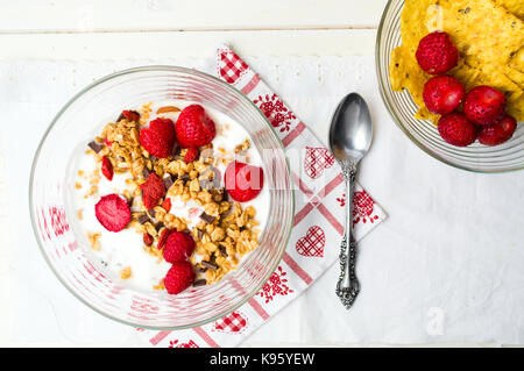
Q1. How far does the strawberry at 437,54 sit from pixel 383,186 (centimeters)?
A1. 12.8

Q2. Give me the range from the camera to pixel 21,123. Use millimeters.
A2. 550

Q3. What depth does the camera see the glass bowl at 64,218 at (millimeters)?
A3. 551

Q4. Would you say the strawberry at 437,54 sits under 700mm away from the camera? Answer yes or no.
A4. Yes

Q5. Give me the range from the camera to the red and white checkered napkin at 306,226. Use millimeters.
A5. 538

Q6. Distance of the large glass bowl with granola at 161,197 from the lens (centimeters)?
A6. 53.4

